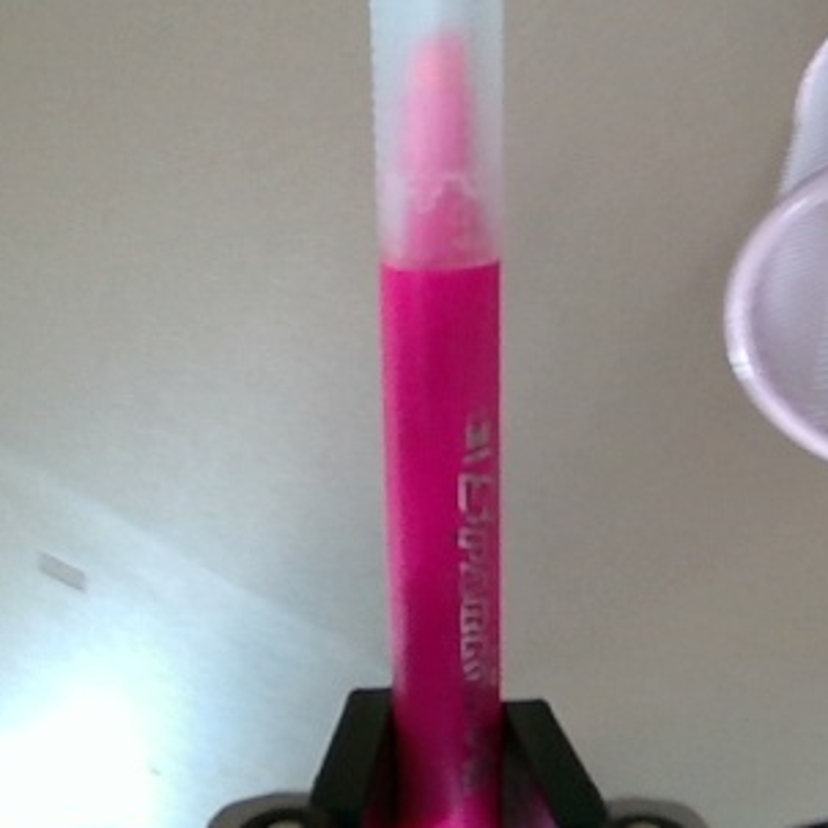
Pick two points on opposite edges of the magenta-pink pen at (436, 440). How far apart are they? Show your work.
Actual size ≈ 1.4 cm
Edge pixels: (385, 440), (500, 440)
Size in the image = 500 − 385 = 115 px
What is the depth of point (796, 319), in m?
0.249
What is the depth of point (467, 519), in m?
0.132
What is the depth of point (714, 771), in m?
0.557
